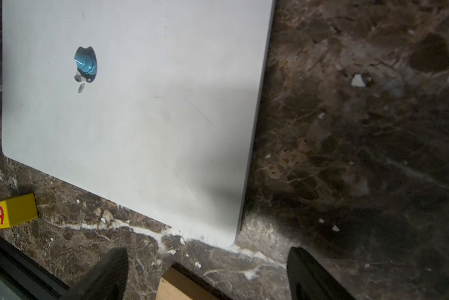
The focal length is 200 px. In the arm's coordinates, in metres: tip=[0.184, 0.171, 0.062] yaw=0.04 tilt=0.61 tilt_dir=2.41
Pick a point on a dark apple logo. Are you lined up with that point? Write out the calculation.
Dark apple logo: at (85, 58)
Where the gripper would land, going straight down: (233, 220)
Gap right in the picture ≈ -0.137 m
Gap up in the picture ≈ 0.113 m
Picture right, in the arm's axes = (cos(yaw), sin(yaw)) = (cos(0.04), sin(0.04)) = (0.999, 0.040)
Picture up, in the arm's axes = (-sin(yaw), cos(yaw)) = (-0.040, 0.999)
Move = gap right × picture right + gap up × picture up = -0.137 × (0.999, 0.040) + 0.113 × (-0.040, 0.999) = (-0.141, 0.107) m
Goal = tip + move = (0.184, 0.171) + (-0.141, 0.107) = (0.043, 0.278) m
Length of the move = √((-0.141)² + 0.107²) = 0.177 m
Lined up (within 0.02 m)? 0.177 ≥ 0.02, so no
